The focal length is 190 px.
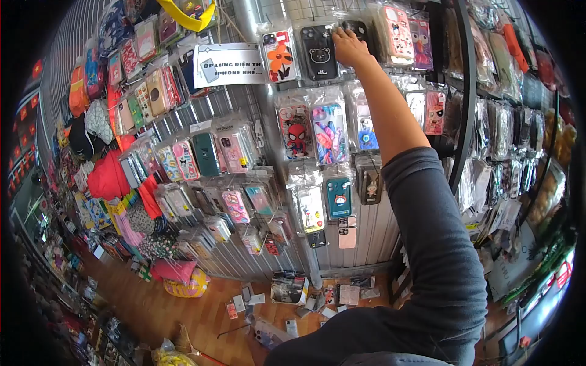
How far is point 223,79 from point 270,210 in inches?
20.43

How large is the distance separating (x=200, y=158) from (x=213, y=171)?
7.5cm

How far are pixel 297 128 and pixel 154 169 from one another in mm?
744

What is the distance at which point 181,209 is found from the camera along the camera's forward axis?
0.87 metres

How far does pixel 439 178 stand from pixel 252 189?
2.055 feet

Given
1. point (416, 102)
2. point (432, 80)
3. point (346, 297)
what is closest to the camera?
point (432, 80)

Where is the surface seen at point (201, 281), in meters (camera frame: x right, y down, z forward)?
(-0.920, 0.931, 1.478)

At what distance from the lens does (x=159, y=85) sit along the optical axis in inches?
16.76

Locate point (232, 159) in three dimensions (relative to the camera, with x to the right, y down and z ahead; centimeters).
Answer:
(-21.6, -9.0, 60.8)

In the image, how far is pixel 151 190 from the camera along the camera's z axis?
800mm

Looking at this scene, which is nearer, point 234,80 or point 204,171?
point 234,80

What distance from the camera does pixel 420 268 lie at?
0.17 meters

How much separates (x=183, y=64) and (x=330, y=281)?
5.519 ft

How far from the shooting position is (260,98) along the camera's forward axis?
562 mm

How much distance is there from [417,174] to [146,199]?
3.879 feet

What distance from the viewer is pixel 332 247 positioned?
3.671 ft

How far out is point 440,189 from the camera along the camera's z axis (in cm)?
17.9

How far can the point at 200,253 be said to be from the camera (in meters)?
1.10

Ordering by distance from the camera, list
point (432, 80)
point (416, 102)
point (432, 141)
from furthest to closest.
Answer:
point (416, 102), point (432, 141), point (432, 80)

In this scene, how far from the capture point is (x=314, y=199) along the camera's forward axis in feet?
1.98

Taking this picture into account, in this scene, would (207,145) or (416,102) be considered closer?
(207,145)

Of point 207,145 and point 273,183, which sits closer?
point 207,145

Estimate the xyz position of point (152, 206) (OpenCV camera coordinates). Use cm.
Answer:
(-83.8, 12.3, 85.8)
